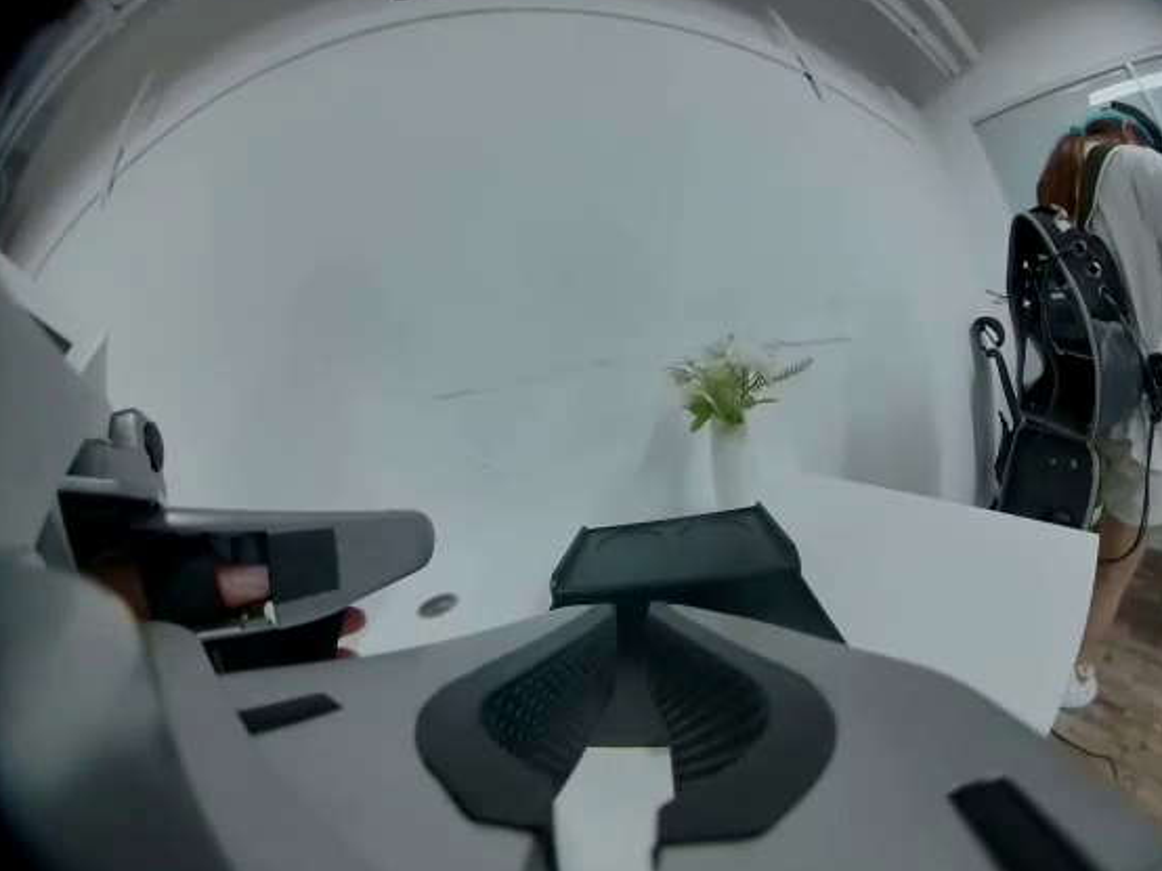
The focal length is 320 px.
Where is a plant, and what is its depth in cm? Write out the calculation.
Location: (730, 378)
Edge pixels: (723, 341), (758, 406)
Apparent span = sqrt((758 - 723)^2 + (406 - 341)^2) = 74 px
Actual span: about 10.1 cm
Depth = focal length * actual span / apparent span = 320 * 10.1 / 74 = 43.7 cm
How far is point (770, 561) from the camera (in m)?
0.268
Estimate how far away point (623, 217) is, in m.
0.509
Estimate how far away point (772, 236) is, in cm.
60.8
